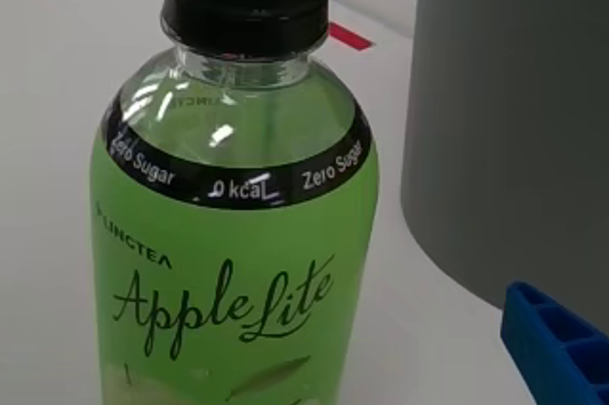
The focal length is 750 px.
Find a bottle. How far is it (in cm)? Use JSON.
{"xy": [231, 211], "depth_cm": 13.7}
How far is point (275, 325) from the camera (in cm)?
14.9
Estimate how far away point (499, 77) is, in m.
0.29
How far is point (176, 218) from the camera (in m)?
0.14
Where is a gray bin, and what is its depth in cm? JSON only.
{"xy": [550, 90], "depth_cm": 27.6}
